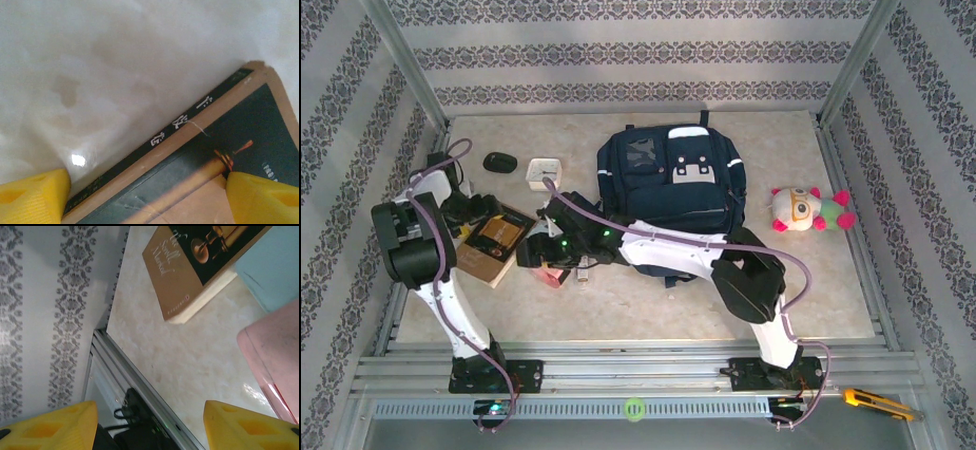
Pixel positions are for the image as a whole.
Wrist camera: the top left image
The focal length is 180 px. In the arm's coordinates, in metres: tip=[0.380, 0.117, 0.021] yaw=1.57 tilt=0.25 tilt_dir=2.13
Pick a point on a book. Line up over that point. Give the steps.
Book: at (224, 154)
Where the gripper would land: (147, 180)
Error right in the image ≈ 0.035 m
Error up in the image ≈ 0.017 m
Image right, in the arm's axes = (cos(yaw), sin(yaw)) = (cos(1.57), sin(1.57)) = (0.001, 1.000)
Image up, in the arm's axes = (-sin(yaw), cos(yaw)) = (-1.000, 0.001)
Move = error right × image right + error up × image up = 0.035 × (0.001, 1.000) + 0.017 × (-1.000, 0.001) = (-0.017, 0.035) m
Target = tip + move = (0.380, 0.117) + (-0.017, 0.035) = (0.363, 0.152) m
Distance to move = √((-0.017)² + 0.035²) = 0.039 m
Already lined up (within 0.02 m)? 0.039 ≥ 0.02, so no
